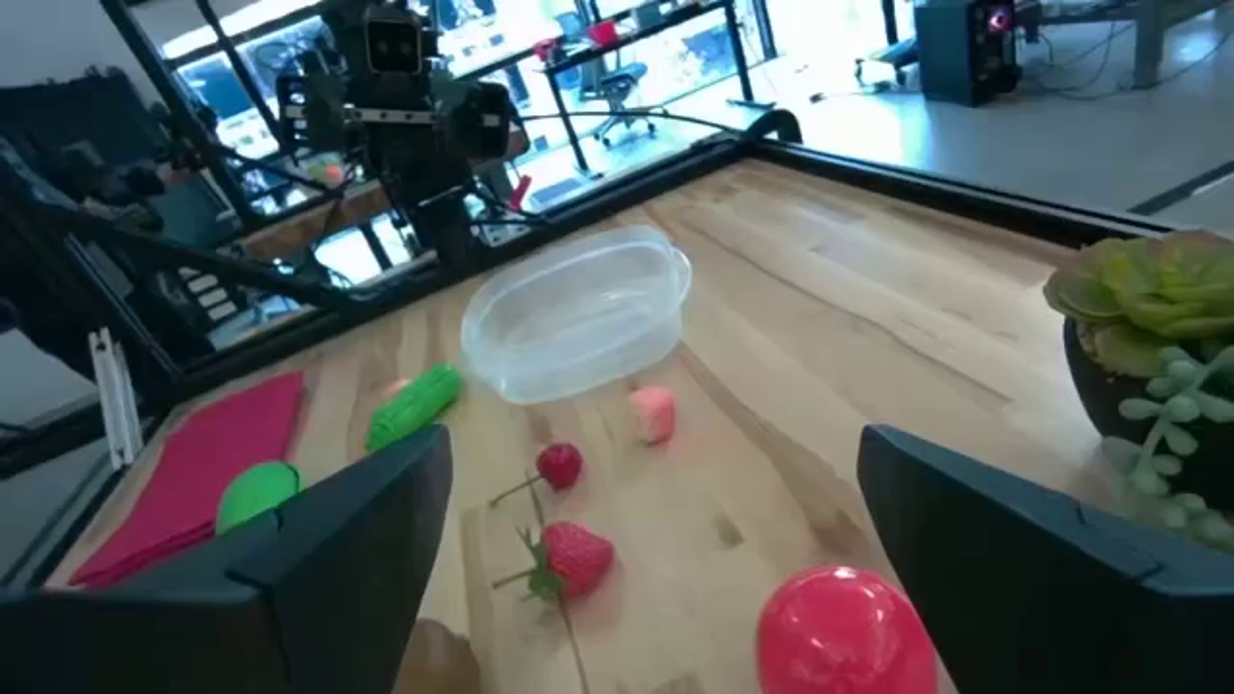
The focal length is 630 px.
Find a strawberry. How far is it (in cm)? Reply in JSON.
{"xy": [571, 552], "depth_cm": 27.6}
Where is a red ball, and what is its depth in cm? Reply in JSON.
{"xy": [845, 644], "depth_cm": 18.1}
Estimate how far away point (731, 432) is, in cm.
34.4
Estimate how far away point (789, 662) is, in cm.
18.6
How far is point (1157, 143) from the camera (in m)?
2.181
